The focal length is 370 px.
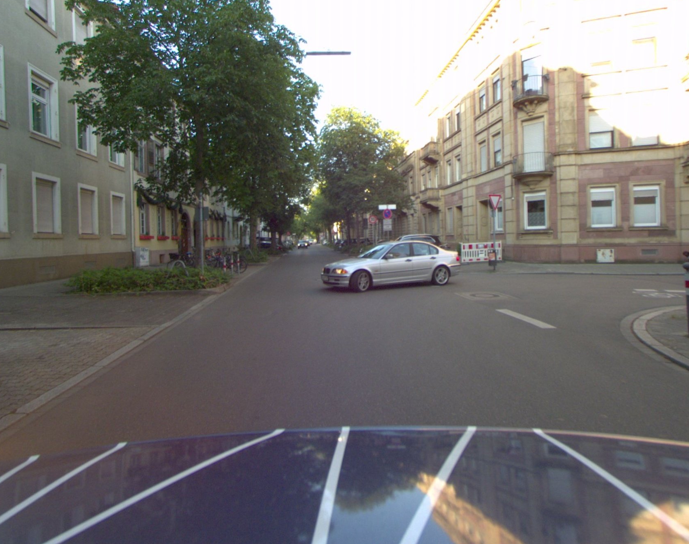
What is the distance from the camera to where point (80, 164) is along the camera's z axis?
49.6ft

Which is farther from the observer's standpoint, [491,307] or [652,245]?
[652,245]

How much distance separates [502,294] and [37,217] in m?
15.6

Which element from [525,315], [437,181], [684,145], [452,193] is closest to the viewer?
[525,315]

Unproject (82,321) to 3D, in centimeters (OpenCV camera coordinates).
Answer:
(-557, 102, 811)

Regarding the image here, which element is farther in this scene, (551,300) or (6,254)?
(6,254)

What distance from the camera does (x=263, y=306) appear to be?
947 centimetres

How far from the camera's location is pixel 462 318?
7445 millimetres

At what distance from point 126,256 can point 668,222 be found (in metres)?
25.4

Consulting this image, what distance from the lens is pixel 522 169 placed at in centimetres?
1792

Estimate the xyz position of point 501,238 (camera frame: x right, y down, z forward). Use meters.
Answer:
(8.61, -1.87, 20.23)

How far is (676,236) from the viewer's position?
15.9m

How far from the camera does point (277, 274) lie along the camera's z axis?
703 inches

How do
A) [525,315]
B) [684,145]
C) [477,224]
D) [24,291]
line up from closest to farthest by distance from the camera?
[525,315], [24,291], [684,145], [477,224]

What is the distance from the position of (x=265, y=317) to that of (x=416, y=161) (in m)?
30.3

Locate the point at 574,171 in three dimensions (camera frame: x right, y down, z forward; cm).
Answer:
(1054, -460, 1661)

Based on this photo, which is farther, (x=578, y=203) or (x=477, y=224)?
(x=477, y=224)

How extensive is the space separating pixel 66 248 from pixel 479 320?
1527cm

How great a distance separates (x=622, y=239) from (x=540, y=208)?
5.62m

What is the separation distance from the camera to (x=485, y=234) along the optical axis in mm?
22837

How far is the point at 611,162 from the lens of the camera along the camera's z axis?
1628 centimetres

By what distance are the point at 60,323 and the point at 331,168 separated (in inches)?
1194

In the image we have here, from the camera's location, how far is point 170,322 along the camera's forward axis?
813 cm
